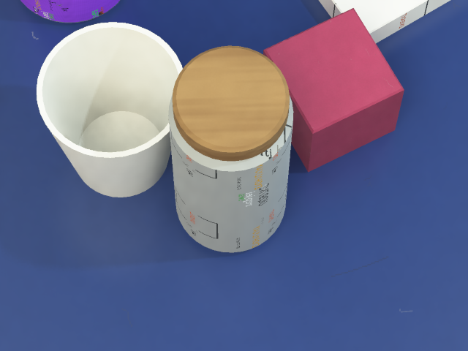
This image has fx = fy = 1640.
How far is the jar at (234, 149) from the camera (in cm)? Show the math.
Actual span ≈ 6.0 cm
Endpoints: (171, 149), (289, 149)
Apparent span = 289 - 171 = 118 px
Depth = focal length × actual span / apparent span = 1640 × 6.0 / 118 = 83.4 cm
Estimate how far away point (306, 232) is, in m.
0.924
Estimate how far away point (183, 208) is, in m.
0.888
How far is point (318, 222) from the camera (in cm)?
92.7
